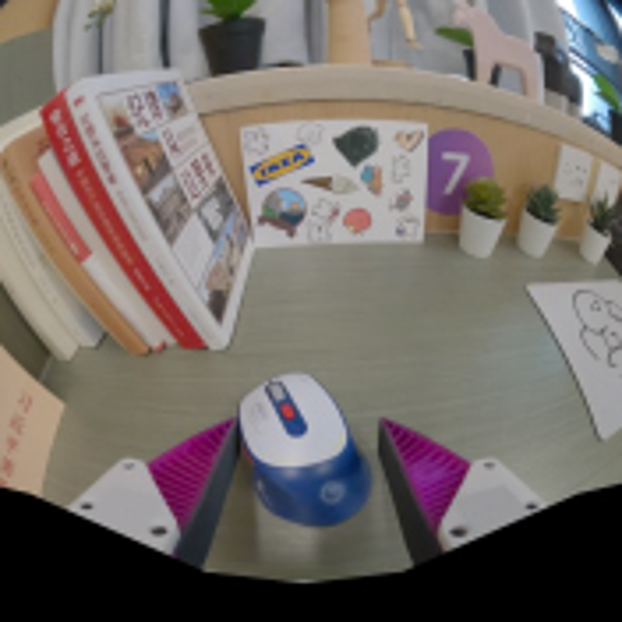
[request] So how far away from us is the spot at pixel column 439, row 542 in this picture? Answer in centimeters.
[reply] About 6.0 centimeters
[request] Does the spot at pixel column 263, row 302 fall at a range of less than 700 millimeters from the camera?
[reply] Yes
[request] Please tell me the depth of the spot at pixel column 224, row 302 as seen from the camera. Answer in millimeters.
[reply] About 268 millimeters
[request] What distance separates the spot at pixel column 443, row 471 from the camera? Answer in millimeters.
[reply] About 98 millimeters
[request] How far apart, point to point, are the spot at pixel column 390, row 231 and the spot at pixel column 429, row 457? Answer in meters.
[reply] About 0.298 meters
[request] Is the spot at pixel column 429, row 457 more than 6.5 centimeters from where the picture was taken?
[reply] Yes
